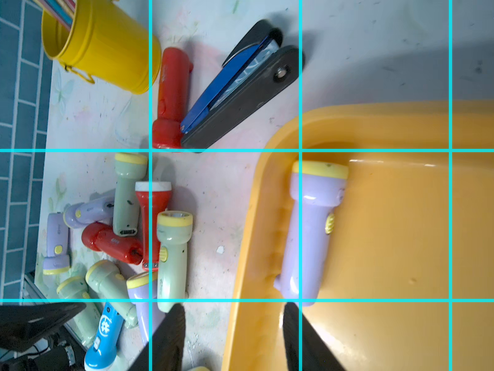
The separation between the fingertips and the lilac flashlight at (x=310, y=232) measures 11 centimetres.
